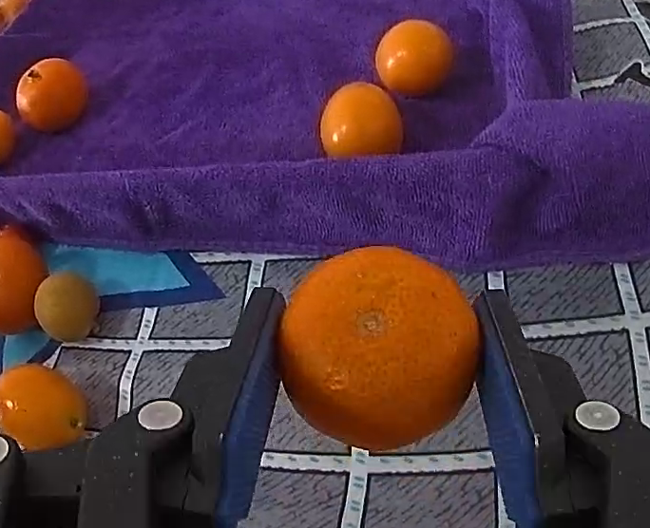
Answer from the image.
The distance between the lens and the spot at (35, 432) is 17.9 cm.
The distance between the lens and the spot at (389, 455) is 16.8 cm.
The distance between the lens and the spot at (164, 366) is 20.4 cm.
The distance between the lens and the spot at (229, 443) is 8.0 cm.
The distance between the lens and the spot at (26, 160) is 29.4 cm.
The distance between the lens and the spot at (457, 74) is 24.9 cm.
